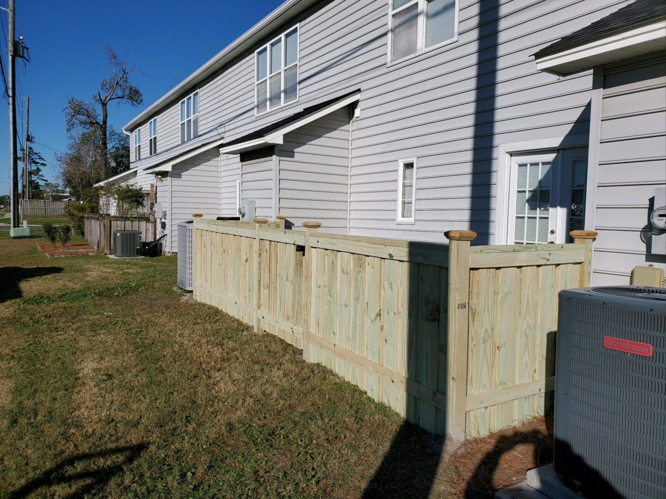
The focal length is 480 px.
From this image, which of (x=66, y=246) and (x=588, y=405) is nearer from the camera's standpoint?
(x=588, y=405)

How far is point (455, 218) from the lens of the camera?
7488mm

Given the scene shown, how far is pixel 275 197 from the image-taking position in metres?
9.24

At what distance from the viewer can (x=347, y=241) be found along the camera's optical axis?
185 inches

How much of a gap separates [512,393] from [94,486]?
3.07 m

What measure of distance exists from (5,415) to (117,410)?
2.99 ft

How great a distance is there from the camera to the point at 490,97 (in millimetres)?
6914

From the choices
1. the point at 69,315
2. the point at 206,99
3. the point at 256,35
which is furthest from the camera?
the point at 206,99

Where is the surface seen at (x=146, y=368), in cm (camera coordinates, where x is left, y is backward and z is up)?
(207, -530, -131)

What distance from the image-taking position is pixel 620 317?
8.61ft

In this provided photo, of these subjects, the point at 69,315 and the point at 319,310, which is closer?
the point at 319,310

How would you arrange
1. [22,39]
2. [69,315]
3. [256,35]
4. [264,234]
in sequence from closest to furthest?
[264,234]
[69,315]
[256,35]
[22,39]

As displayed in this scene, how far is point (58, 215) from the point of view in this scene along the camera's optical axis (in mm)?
55156

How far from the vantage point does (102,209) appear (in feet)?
84.4

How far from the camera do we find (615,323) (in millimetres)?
2646

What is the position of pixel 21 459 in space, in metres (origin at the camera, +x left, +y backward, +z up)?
(2.22, -3.41, -1.50)

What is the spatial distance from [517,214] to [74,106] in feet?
128

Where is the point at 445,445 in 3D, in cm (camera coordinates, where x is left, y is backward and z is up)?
(-82, -352, -144)

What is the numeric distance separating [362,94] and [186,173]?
857 centimetres

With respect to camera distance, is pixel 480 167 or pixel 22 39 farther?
pixel 22 39

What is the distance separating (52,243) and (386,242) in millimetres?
18075

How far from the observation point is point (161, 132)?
22250 mm

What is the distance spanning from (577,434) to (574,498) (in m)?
0.37
